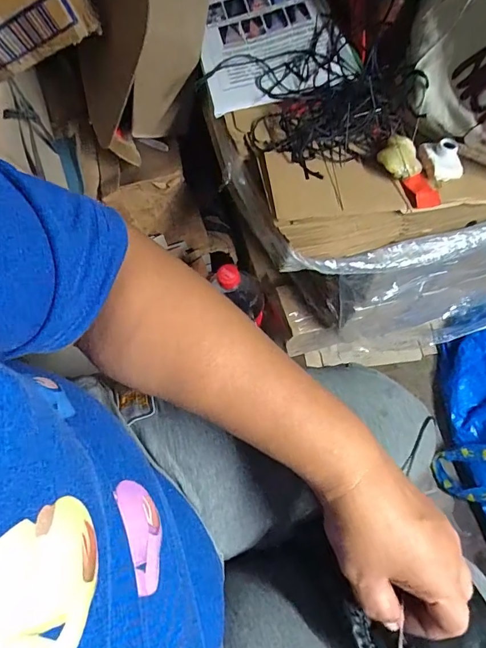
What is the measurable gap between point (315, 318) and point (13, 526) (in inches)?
21.01

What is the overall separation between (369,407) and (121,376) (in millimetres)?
201

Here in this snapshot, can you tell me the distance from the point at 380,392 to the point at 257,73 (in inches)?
13.92

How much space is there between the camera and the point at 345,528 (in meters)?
0.25

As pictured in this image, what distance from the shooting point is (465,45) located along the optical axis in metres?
0.36

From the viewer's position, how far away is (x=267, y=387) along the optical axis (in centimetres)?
24.4

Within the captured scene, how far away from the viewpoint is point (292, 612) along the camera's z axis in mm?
300

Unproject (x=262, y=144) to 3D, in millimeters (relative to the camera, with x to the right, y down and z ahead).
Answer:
(19, -183, 422)

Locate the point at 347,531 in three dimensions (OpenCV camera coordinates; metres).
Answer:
(0.062, 0.123, 0.247)

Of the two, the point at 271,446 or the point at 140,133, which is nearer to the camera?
the point at 271,446

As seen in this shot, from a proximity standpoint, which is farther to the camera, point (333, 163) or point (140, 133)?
point (140, 133)

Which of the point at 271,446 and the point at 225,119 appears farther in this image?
the point at 225,119

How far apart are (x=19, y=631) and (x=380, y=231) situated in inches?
15.72

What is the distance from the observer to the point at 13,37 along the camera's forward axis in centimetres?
37.0

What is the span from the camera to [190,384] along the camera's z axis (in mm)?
242

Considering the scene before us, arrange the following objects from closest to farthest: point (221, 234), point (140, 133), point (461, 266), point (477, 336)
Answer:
1. point (461, 266)
2. point (140, 133)
3. point (221, 234)
4. point (477, 336)

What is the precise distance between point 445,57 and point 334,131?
11.1 cm

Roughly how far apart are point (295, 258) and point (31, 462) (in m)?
0.31

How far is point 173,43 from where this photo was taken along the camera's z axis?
40.3cm

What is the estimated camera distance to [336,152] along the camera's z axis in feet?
1.36

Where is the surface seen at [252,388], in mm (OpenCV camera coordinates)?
(6, 38, 241)

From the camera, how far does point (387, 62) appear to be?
1.345 ft

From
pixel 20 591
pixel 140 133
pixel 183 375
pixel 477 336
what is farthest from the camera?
pixel 477 336
